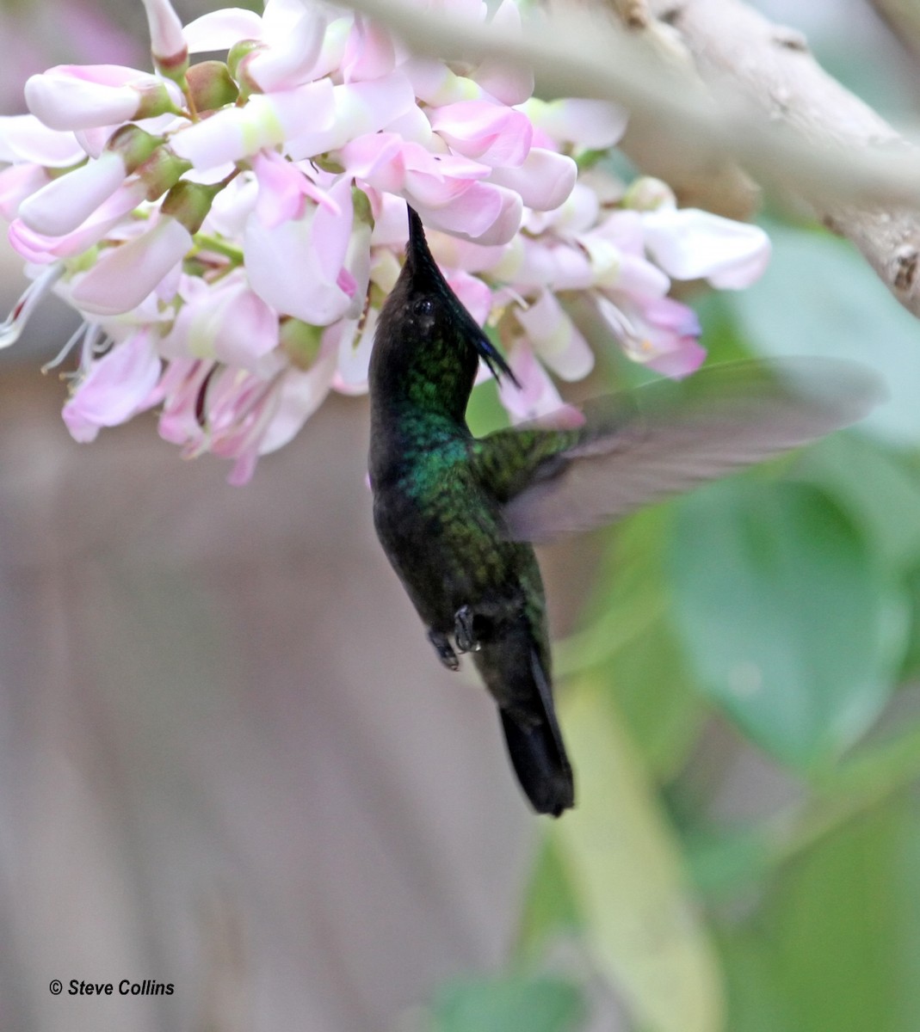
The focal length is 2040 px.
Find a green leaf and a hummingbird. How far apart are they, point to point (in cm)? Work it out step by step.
Green leaf: pixel (786, 615), depth ≈ 34.5 cm
Hummingbird: pixel (546, 484), depth ≈ 26.0 cm
Difference across the image ≈ 4.9 cm
Depth difference = 34.5 - 26.0 = 8.5 cm
Straight-line distance = √(difference across the image² + depth difference²) = √(4.9² + 8.5²) = 9.8 cm
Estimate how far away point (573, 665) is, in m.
0.39
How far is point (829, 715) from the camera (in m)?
0.33
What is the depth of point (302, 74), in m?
0.22
